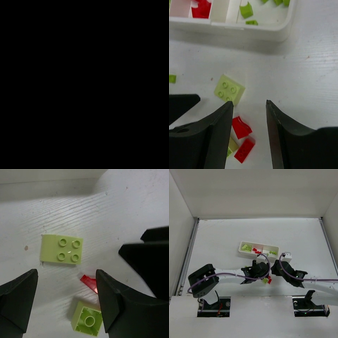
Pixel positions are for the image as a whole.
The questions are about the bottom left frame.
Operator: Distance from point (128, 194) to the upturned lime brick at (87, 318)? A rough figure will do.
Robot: 18 cm.
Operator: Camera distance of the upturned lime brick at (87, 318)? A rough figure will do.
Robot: 18 cm.
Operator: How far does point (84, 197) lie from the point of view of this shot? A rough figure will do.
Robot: 19 cm.
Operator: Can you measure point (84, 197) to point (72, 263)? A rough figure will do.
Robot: 9 cm.
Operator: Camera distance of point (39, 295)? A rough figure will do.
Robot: 18 cm.
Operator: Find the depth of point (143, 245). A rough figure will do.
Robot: 11 cm.
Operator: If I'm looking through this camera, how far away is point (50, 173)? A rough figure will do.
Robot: 16 cm.
